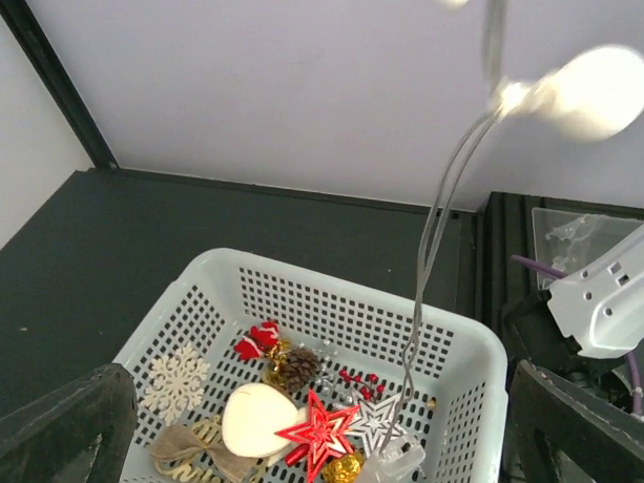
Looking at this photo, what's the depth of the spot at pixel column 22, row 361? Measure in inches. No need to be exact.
21 inches

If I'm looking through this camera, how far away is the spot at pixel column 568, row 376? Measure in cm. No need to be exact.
34 centimeters

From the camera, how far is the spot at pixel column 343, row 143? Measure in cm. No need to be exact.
66 centimeters

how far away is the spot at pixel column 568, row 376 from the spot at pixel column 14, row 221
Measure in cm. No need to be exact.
80 centimeters

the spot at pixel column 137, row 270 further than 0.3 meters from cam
yep

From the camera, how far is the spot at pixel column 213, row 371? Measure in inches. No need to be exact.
19 inches

